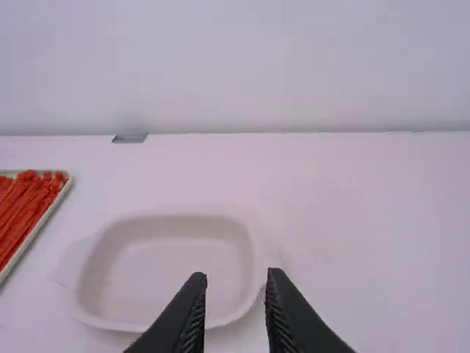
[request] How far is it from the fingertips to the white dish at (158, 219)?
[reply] roughly 28.6 cm
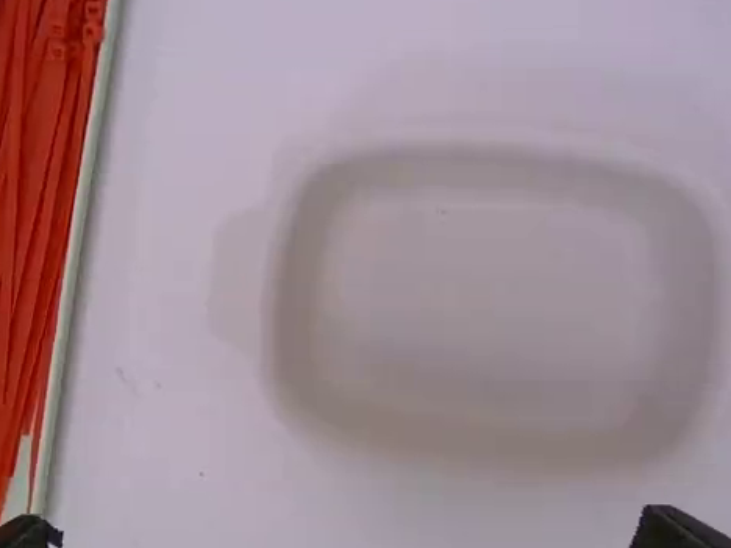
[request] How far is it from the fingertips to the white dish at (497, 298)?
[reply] roughly 21.1 cm
